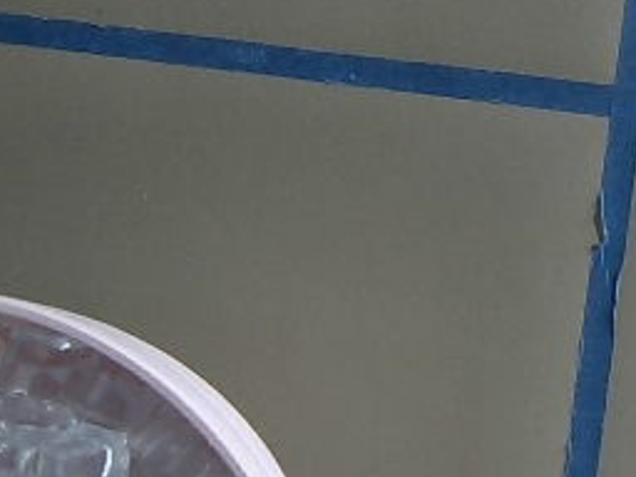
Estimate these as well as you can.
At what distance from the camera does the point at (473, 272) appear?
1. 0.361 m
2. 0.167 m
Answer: 1.
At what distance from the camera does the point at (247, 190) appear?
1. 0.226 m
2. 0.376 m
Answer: 2.
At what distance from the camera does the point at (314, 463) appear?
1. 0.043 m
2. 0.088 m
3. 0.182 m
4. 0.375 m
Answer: 4.
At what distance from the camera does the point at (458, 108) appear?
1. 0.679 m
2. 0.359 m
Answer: 2.
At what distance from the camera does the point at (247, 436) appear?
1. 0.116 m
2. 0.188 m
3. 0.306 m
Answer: 3.
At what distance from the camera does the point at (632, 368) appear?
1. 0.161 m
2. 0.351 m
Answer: 2.
